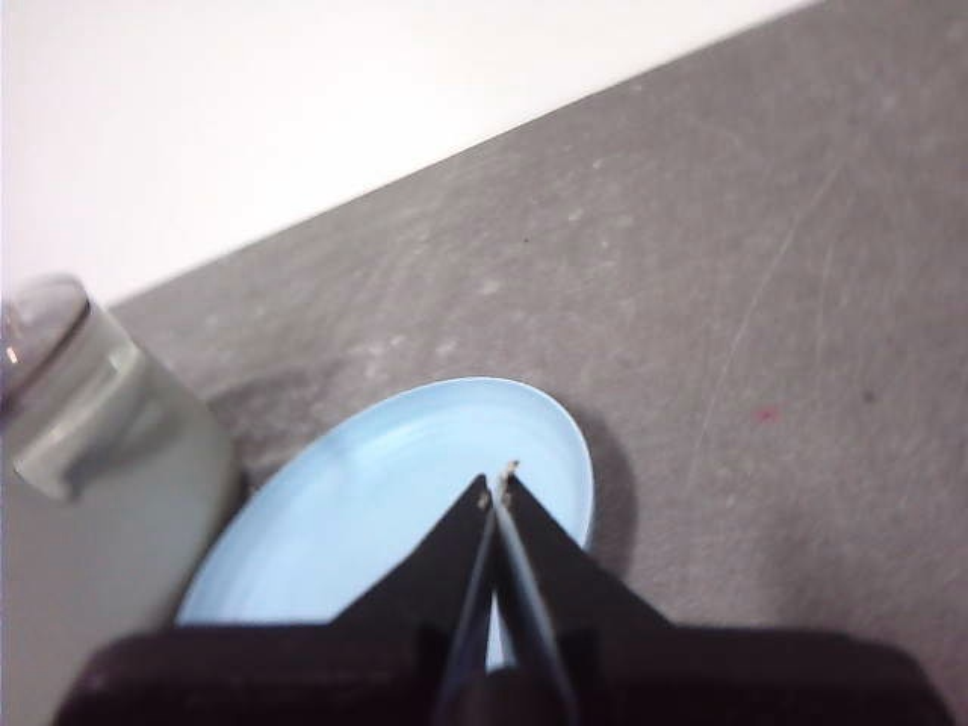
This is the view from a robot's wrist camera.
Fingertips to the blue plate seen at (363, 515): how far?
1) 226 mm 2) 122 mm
1
